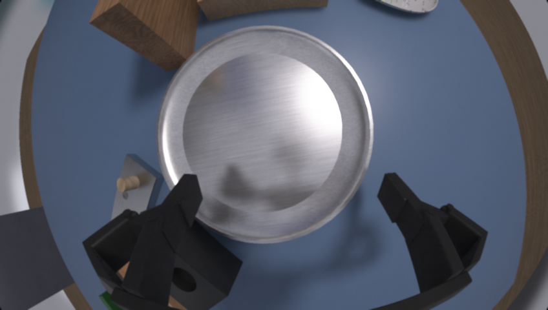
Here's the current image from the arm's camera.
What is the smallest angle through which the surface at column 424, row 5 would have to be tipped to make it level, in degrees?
20

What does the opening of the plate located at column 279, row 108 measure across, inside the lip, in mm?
155

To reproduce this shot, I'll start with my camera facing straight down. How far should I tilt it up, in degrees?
5

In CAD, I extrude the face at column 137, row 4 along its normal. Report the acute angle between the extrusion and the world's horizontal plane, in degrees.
0

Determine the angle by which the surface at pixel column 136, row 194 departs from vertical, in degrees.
90

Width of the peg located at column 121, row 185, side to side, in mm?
11

